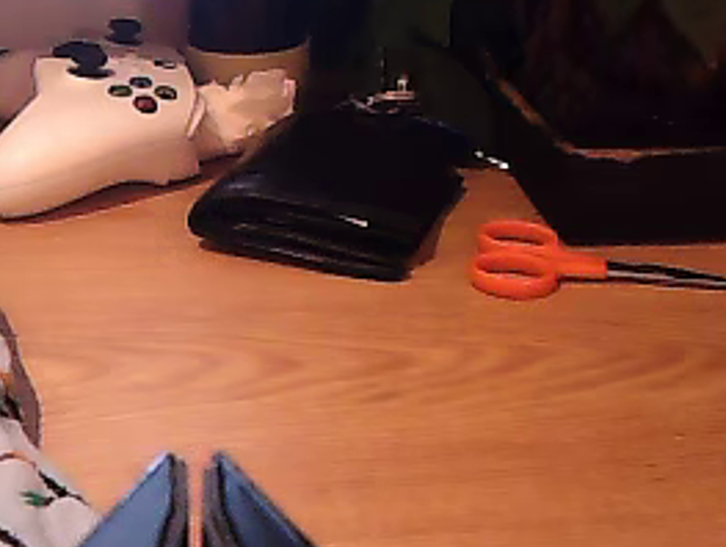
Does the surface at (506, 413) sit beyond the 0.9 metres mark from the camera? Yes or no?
no

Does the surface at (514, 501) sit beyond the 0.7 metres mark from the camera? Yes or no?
no

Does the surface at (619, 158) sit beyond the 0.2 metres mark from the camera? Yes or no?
yes

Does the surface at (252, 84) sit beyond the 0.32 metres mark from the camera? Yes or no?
yes

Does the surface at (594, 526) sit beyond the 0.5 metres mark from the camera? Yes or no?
no

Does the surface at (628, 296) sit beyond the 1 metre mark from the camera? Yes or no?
no

